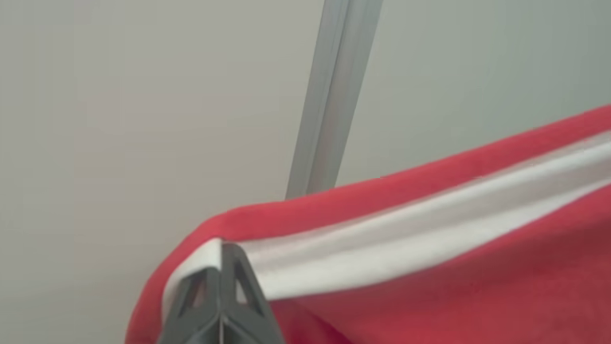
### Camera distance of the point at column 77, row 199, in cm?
26.5 centimeters

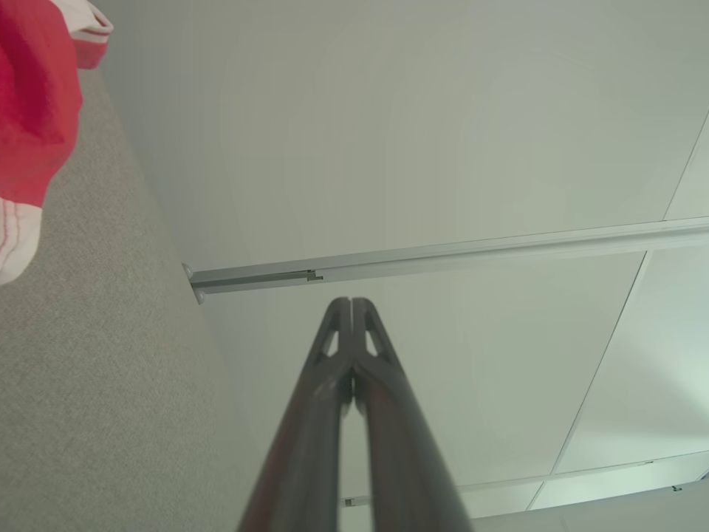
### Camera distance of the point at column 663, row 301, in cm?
89.0 centimeters

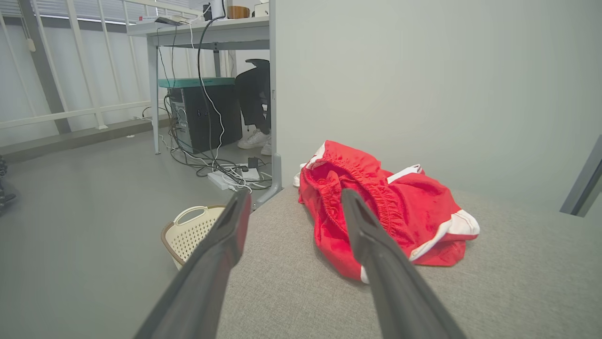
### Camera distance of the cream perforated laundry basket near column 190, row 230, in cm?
74.8 centimeters

